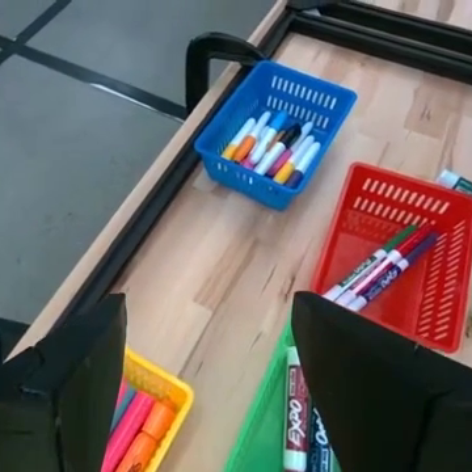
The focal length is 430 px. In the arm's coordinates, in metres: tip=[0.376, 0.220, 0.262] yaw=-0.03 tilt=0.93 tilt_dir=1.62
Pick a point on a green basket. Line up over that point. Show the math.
Green basket: at (257, 450)
Going straight down, the gripper lands at: (225, 448)
Gap right in the picture ≈ 0.025 m
Gap up in the picture ≈ -0.002 m
Picture right, in the arm's axes = (cos(yaw), sin(yaw)) = (cos(-0.03), sin(-0.03)) = (1.000, -0.030)
Picture up, in the arm's axes = (-sin(yaw), cos(yaw)) = (0.030, 1.000)
Move = gap right × picture right + gap up × picture up = 0.025 × (1.000, -0.030) + (-0.002) × (0.030, 1.000) = (0.025, -0.003) m
New position = tip + move = (0.376, 0.220) + (0.025, -0.003) = (0.401, 0.217) m
Distance to move = √(0.025² + (-0.003)²) = 0.025 m
Lined up before moving (within 0.02 m)? 0.025 ≥ 0.02, so no
